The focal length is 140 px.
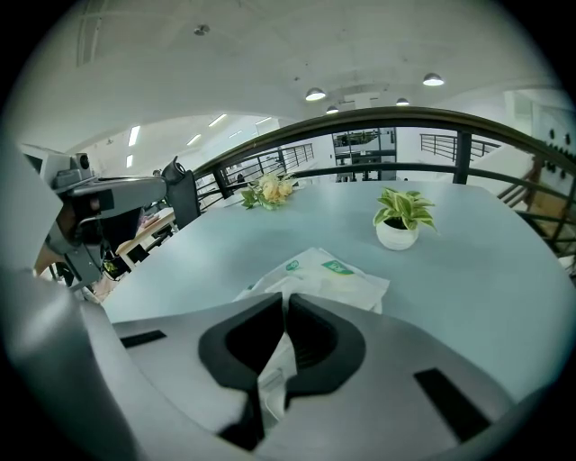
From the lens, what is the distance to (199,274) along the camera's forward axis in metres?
0.230

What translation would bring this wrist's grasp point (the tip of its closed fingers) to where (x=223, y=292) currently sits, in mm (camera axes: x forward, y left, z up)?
(78, 92, -44)

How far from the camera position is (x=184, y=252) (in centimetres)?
31.9

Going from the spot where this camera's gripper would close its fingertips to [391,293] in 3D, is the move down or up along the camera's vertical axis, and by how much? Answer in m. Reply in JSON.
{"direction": "down", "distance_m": 0.020}

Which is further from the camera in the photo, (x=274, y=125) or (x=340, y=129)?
(x=274, y=125)

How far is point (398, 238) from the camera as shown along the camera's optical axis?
15.3cm

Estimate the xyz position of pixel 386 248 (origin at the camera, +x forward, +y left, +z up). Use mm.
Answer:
(178, -147, -30)

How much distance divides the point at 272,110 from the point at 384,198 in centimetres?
508.4

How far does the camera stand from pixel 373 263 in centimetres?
16.4

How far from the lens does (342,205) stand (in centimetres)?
32.4

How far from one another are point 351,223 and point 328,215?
0.198 feet

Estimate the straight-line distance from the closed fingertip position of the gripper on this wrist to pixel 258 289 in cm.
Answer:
3.7

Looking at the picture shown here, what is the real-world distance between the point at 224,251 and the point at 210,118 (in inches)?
242.91

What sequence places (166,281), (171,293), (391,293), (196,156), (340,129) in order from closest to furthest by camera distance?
(391,293) < (171,293) < (166,281) < (340,129) < (196,156)

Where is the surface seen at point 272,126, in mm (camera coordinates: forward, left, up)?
(4488, 634, 3890)

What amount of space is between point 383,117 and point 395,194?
0.459m

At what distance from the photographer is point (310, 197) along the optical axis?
417mm

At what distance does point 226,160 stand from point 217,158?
8.0 cm

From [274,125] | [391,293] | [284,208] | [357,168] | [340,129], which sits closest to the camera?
[391,293]

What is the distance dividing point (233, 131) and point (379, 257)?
6.544 metres

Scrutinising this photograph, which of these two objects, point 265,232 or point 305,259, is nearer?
point 305,259

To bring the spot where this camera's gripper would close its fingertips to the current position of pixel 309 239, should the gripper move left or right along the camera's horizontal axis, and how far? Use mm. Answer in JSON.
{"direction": "right", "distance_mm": 44}

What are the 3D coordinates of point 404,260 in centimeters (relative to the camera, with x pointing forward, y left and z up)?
(15.1, -15.8, -4.5)

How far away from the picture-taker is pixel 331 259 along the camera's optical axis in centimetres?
15.5

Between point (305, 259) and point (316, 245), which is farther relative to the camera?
point (316, 245)

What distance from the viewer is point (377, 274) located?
0.485ft

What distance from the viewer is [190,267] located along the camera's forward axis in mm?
253
